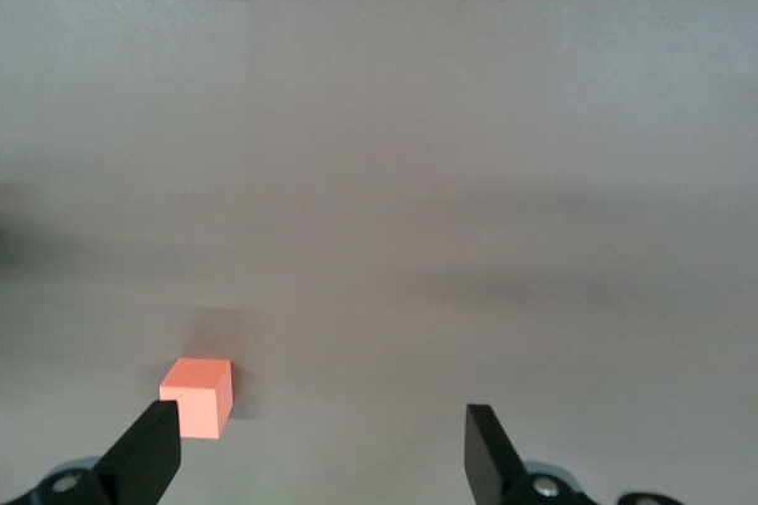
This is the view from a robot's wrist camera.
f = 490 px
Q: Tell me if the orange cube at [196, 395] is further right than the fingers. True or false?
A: false
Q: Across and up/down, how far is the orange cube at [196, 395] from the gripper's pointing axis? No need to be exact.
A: 158 millimetres to the left, then 149 millimetres down
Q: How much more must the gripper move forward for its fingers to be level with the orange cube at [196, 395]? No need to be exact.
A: 337 millimetres
